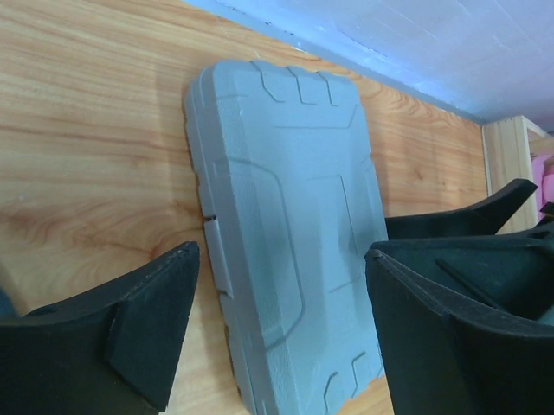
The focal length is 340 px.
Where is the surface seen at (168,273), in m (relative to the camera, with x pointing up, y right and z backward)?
(-0.020, -0.037, -0.109)

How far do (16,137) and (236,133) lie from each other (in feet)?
0.313

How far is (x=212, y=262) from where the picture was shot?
0.187 meters

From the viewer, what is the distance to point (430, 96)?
1.333 feet

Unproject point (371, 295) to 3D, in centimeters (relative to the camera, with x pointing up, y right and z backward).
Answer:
(-3.4, 3.6, -13.5)

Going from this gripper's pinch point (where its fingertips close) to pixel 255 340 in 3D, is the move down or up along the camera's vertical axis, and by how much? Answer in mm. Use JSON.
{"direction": "down", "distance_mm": 46}

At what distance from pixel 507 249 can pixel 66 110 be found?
0.224 m

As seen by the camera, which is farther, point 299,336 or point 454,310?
point 299,336

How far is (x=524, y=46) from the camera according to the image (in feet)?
1.099

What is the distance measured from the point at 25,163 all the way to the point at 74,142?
22 millimetres

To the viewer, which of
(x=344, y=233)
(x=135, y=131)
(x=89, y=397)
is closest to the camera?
(x=89, y=397)

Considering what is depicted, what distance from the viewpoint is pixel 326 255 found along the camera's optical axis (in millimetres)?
189

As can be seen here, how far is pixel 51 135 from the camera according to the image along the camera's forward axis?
0.502 feet

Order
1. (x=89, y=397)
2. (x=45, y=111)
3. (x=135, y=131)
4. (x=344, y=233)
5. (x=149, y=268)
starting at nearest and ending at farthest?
(x=89, y=397) < (x=149, y=268) < (x=45, y=111) < (x=135, y=131) < (x=344, y=233)

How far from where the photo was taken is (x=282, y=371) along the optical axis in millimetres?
164

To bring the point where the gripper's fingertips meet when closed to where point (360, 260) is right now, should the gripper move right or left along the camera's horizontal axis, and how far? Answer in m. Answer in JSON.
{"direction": "right", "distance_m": 0.049}

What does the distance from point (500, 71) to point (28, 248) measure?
18.39 inches

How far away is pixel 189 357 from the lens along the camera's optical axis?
181 mm

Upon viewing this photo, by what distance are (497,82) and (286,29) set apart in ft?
0.993

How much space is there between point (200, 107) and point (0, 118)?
0.278 feet

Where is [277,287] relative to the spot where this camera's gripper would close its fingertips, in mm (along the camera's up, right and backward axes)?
(-19, -2, -17)

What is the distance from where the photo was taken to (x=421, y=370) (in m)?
0.085

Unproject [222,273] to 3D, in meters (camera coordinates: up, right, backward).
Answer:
(-0.033, -0.031, -0.179)

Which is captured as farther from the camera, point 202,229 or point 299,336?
point 202,229

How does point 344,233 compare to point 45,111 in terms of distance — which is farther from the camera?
point 344,233

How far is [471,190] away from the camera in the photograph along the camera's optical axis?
1.455ft

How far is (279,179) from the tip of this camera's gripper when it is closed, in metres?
0.043
